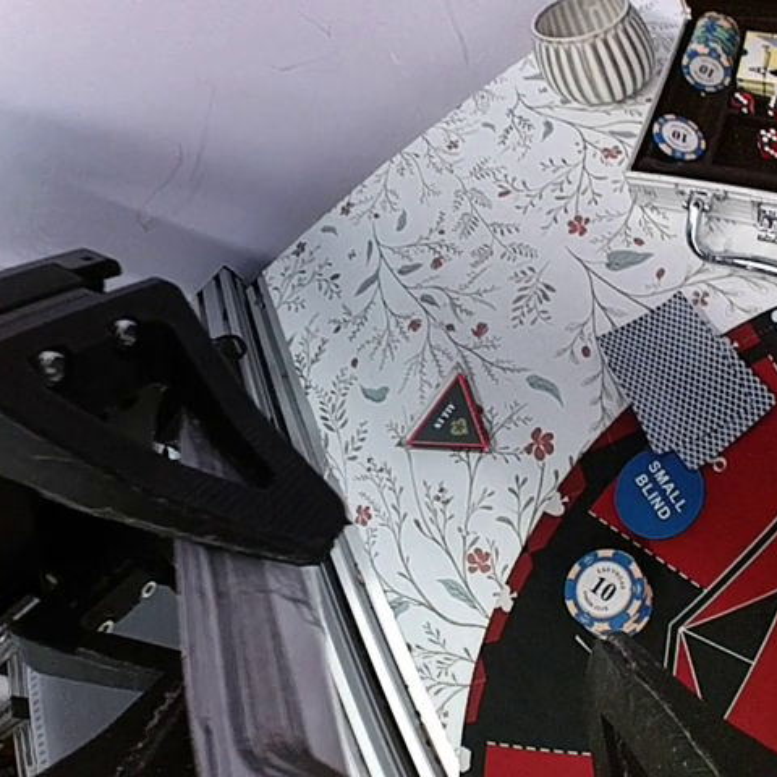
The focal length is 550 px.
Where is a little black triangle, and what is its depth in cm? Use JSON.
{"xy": [445, 421], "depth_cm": 35.9}
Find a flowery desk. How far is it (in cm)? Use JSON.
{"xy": [484, 245], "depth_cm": 41.0}
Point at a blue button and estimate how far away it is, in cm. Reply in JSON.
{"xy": [661, 494], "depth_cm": 26.1}
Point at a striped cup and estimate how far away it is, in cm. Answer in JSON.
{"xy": [591, 46], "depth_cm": 34.3}
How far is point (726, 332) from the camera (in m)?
0.279
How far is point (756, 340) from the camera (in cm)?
26.6
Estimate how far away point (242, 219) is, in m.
0.583
